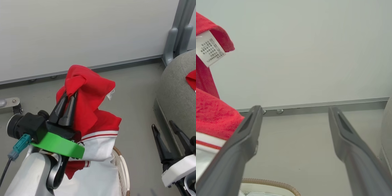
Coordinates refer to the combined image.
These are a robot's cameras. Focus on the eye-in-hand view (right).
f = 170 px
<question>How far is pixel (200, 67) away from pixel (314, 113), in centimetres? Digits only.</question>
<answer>69.6</answer>
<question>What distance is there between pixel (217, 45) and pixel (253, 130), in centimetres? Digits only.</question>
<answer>12.9</answer>
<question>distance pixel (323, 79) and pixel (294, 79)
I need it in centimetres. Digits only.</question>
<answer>12.5</answer>
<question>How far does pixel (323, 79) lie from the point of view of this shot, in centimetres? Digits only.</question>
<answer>70.9</answer>
